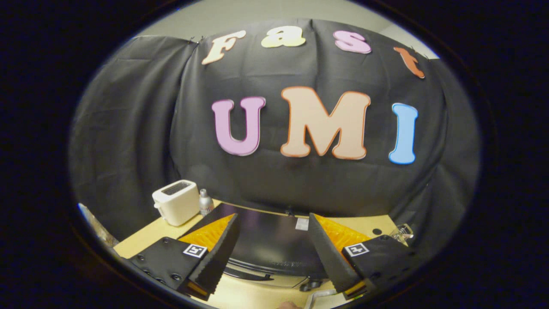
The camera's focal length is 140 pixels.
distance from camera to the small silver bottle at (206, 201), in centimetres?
Its depth is about 45.7 centimeters.

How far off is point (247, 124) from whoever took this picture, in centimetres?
Point (247, 124) sits about 59.3 centimeters away.

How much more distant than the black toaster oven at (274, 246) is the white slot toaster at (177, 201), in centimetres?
About 18.7 centimeters.

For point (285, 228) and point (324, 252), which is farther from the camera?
Point (285, 228), it's more distant.

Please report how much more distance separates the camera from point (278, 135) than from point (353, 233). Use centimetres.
Roughly 48.7 centimeters farther from the camera.

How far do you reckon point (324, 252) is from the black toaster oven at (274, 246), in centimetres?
Close to 20.6 centimeters.

